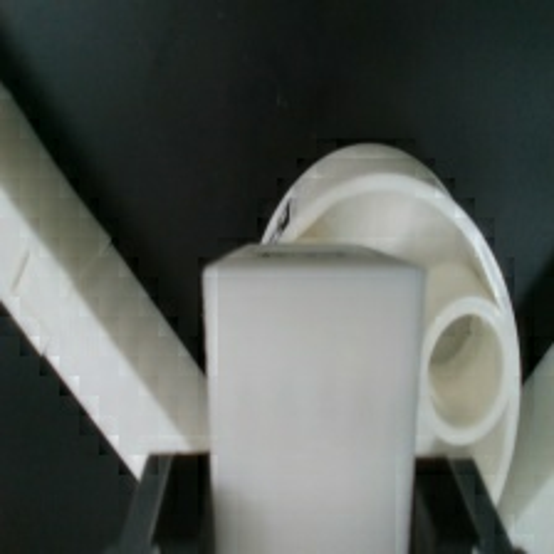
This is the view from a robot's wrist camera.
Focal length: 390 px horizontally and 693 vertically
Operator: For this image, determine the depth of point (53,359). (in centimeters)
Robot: 14.5 centimeters.
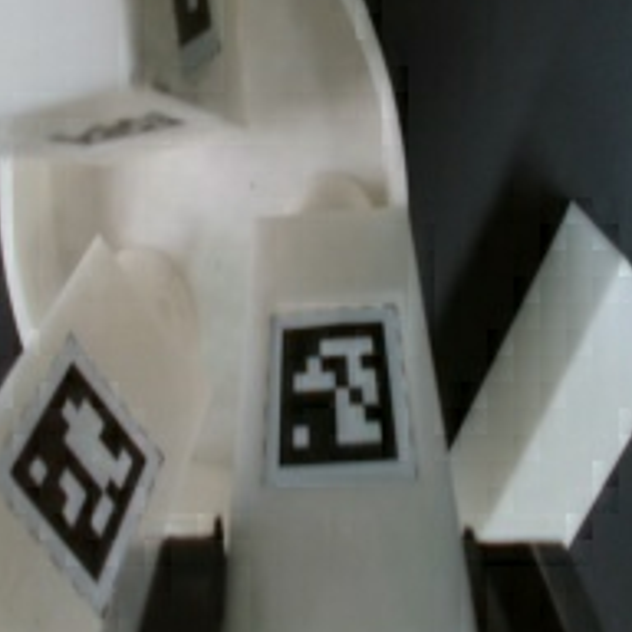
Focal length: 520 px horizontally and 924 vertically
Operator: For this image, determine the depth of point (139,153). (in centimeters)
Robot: 14.6 centimeters.
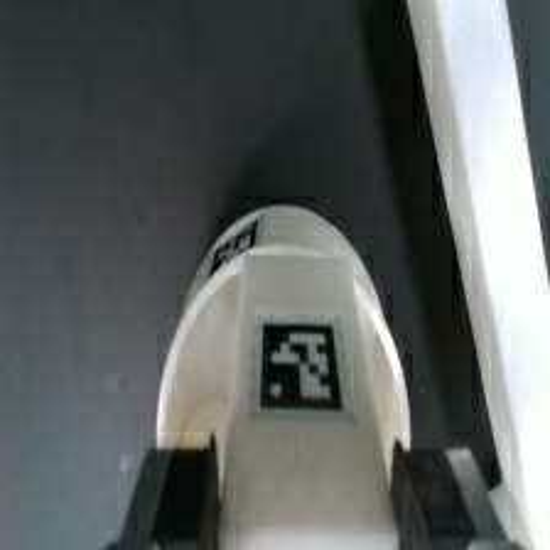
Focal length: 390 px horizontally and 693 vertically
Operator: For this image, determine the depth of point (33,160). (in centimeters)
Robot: 16.6 centimeters.
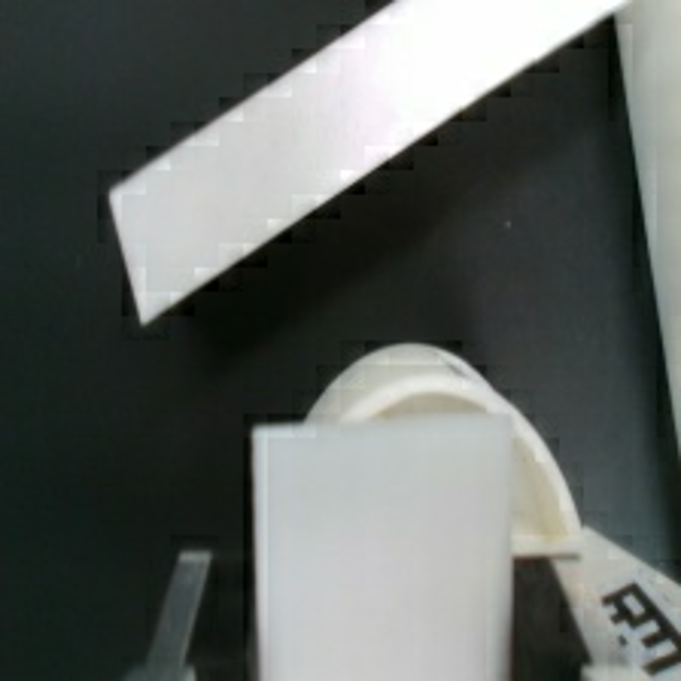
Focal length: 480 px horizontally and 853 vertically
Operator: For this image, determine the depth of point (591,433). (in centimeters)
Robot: 16.8 centimeters.
